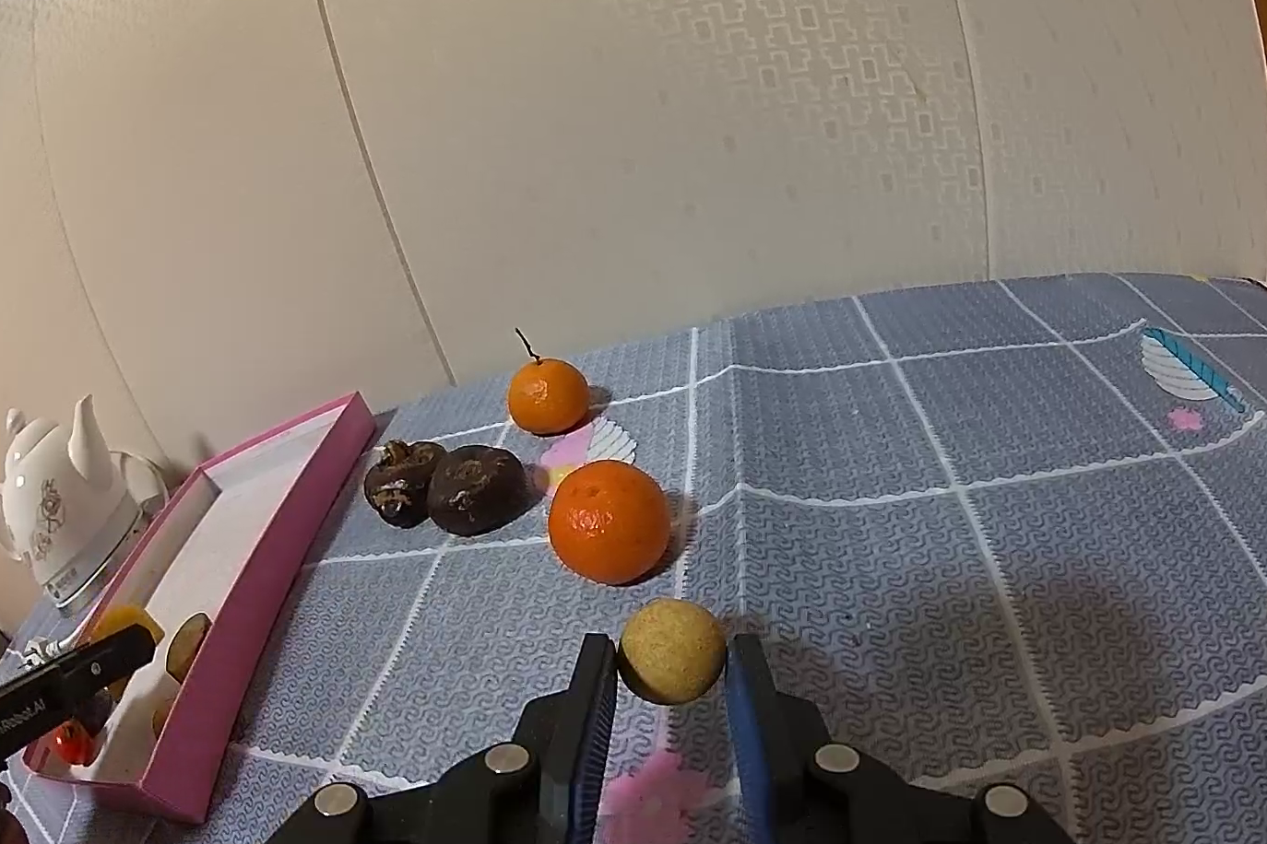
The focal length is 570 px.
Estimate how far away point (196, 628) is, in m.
0.176
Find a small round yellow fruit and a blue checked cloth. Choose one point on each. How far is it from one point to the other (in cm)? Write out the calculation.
Small round yellow fruit: pixel (673, 647), depth ≈ 11.3 cm
Blue checked cloth: pixel (970, 535), depth ≈ 16.4 cm
Offset in the image plane ≈ 9.7 cm
Depth offset = 16.4 - 11.3 = 5.1 cm
Total distance = sqrt(offset in the image plane^2 + depth offset^2) = sqrt(9.7^2 + 5.1^2) = 11.0 cm
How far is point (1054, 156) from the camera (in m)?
0.264
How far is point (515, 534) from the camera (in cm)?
22.1
